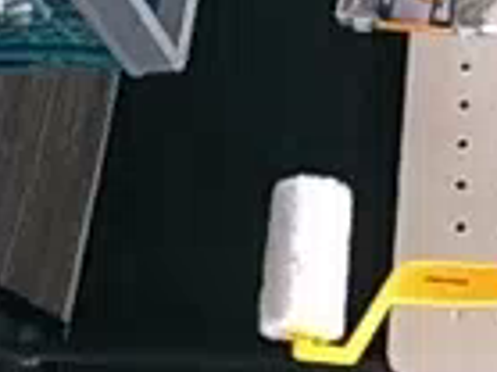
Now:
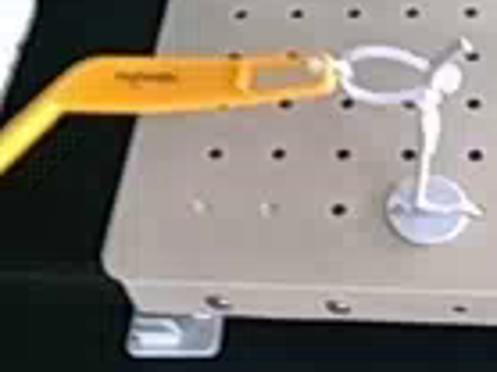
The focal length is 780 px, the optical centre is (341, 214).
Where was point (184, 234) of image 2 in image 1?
[443, 340]
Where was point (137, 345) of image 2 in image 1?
out of view
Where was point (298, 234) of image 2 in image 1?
out of view
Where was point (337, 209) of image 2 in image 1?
out of view
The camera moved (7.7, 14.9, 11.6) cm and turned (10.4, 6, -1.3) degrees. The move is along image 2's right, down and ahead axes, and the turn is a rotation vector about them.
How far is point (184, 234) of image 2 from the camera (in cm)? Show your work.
Match in image 1: (443, 340)
Lens distortion: small
With the camera's turn undone = (443, 340) rotated by (-10.4, -6, 1.3) degrees = (359, 491)
Shift in y = 491 - 234 = 257 px
Pixels from centre = 491 - 214 = 277 px
Depth = (focal length * move down - pixels from centre * move ahead) / shift = (780 * 14.9 - 277 * 11.6) / 257 = (11622 - 3213.2) / 257 = 8408.8 / 257 = 32.7 cm
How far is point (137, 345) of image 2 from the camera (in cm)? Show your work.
Match in image 1: out of view, so can't triangulate
Estimated depth ≈ 36.8 cm
